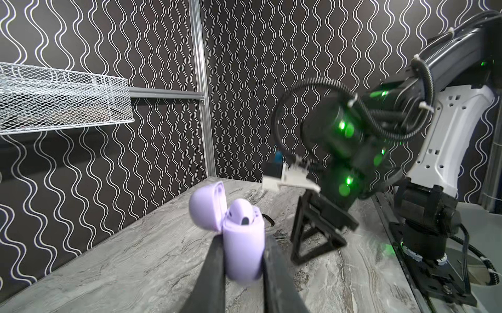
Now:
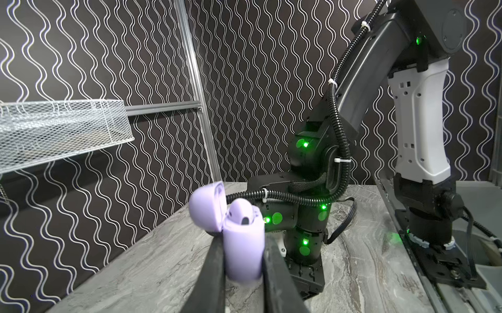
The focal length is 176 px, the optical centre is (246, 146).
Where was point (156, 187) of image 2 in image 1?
[150, 174]
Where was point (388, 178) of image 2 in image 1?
[382, 191]
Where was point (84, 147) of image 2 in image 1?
[82, 121]
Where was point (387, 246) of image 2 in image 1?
[380, 257]
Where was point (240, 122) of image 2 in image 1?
[241, 120]
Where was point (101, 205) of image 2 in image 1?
[90, 186]
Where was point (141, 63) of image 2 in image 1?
[147, 45]
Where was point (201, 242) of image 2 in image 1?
[192, 235]
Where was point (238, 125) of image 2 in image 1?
[239, 122]
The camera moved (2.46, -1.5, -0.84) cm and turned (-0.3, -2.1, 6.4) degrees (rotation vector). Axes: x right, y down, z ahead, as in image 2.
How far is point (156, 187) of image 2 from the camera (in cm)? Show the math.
Match in image 1: (150, 174)
Lens distortion: small
Corrected for the turn = (150, 174) rotated by (0.3, 2.1, -6.4) degrees = (162, 183)
Parallax in x = 162 - 156 = 6 px, too small to triangulate
Estimated depth ≈ 69.0 cm
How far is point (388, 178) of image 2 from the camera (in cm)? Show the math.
Match in image 1: (382, 191)
Lens distortion: small
Corrected for the turn = (382, 191) rotated by (0.3, 2.1, -6.4) degrees = (397, 175)
Parallax in x = 397 - 388 = 9 px, too small to triangulate
Estimated depth ≈ 63.6 cm
